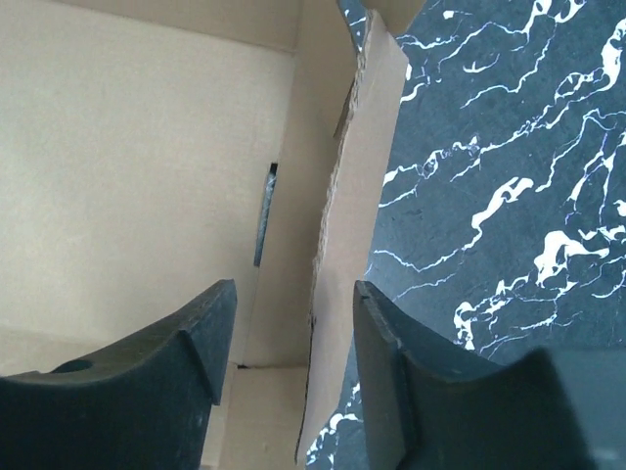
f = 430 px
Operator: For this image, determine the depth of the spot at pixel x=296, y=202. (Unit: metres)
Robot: 0.261
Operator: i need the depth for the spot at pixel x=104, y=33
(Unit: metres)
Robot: 0.247
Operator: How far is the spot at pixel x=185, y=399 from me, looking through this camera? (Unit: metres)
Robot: 0.086
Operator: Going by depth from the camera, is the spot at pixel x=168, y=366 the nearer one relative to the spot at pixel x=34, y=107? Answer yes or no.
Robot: yes
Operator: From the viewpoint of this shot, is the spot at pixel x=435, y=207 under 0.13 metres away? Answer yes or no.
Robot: no
